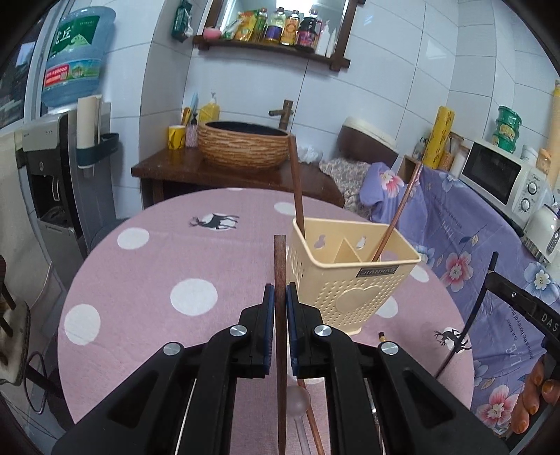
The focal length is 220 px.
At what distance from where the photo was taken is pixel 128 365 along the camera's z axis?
0.170 metres

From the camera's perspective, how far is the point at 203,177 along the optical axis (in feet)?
2.150

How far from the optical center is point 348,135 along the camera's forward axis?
2.810ft

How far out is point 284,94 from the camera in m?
0.894

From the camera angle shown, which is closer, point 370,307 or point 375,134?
point 370,307

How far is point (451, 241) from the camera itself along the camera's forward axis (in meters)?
0.664

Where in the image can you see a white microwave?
(504, 178)

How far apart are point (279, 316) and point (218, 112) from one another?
1072 mm

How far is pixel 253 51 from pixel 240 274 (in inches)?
40.92

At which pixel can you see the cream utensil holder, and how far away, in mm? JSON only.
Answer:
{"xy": [354, 280], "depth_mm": 188}

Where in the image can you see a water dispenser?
(52, 164)

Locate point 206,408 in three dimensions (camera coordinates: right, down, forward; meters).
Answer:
(-0.019, 0.044, 0.039)

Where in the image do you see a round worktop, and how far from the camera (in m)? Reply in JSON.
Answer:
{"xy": [147, 273], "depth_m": 0.293}

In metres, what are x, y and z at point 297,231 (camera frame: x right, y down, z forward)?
(0.016, -0.004, 0.197)

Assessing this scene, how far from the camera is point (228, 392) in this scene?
0.048 m

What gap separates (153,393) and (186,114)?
1117 mm

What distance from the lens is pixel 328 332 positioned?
72mm

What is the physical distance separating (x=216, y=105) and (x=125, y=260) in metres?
0.878

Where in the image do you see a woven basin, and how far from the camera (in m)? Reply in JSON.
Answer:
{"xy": [244, 147], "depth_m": 0.643}

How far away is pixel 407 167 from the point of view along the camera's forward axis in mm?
1059

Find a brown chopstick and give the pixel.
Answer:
[280,265]

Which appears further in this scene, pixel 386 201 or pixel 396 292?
pixel 386 201

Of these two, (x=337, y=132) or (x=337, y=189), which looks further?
(x=337, y=132)
